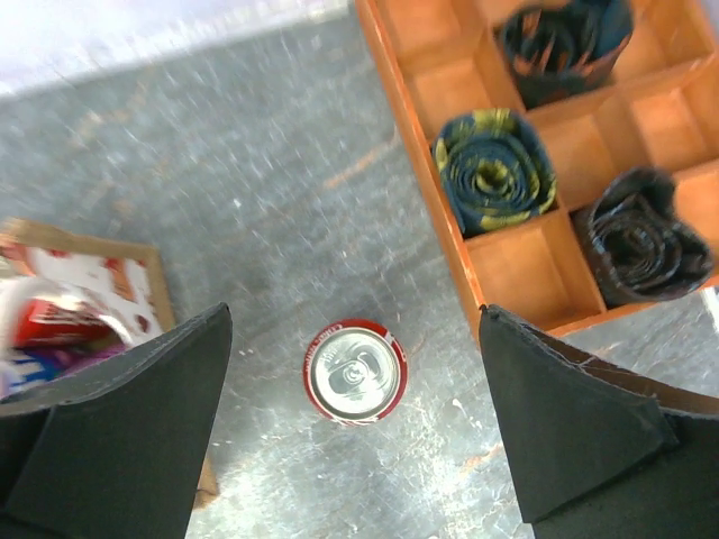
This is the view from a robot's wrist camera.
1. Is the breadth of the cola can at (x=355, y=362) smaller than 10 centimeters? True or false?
true
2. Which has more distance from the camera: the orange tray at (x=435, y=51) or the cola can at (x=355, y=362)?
orange tray
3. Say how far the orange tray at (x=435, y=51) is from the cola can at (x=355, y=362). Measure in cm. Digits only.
27.7
